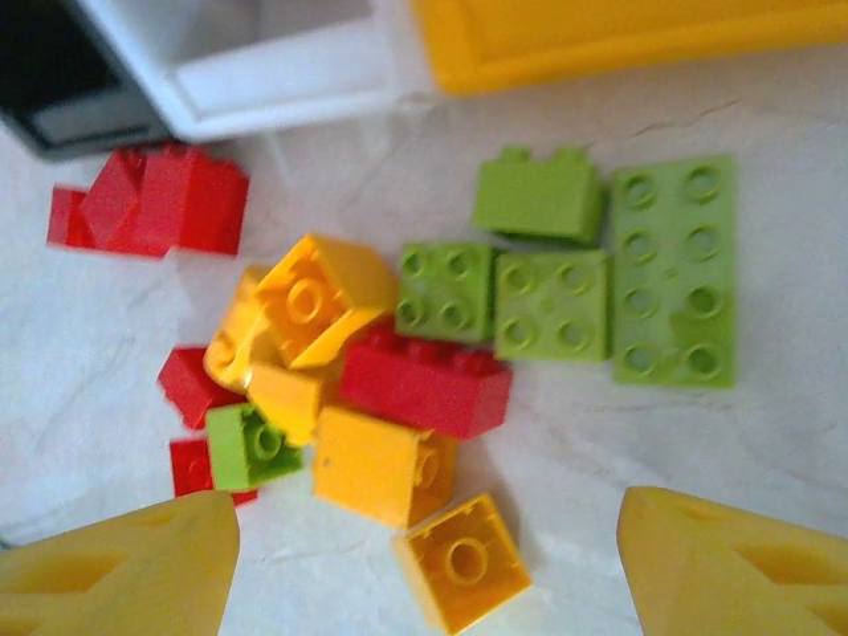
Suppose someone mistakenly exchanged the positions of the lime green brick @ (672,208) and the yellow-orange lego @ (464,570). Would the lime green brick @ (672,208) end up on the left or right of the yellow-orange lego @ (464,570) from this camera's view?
Left.
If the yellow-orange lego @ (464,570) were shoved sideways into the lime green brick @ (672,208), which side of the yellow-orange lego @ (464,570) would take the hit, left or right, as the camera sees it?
Right.
